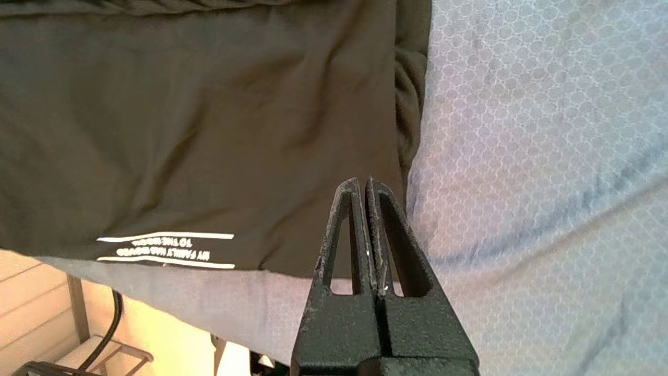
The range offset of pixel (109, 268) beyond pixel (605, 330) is 0.156 meters.
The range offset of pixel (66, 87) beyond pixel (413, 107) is 0.052 meters.
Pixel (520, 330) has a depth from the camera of 0.258 meters.
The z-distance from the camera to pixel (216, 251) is 0.305 meters.
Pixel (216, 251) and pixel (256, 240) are 0.042 meters apart.
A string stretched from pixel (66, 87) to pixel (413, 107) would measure 0.287 meters.
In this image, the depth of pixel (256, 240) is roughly 0.294 meters.
